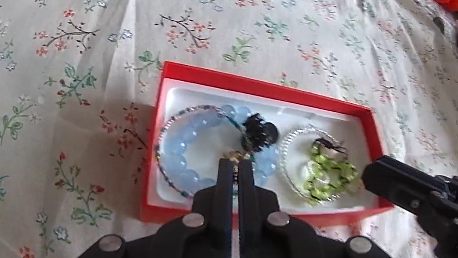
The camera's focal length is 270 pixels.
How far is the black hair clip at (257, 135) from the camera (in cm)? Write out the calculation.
Actual size ≈ 2.2 cm
Edges: (248, 116), (264, 147)
Apparent size = √((264 − 248)² + (147 − 116)²) = 35 px
Depth = focal length × actual size ÷ apparent size = 270 × 2.2 ÷ 35 = 17.0 cm
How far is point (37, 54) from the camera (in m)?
0.175
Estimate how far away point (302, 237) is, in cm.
7.0
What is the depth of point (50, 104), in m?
0.162
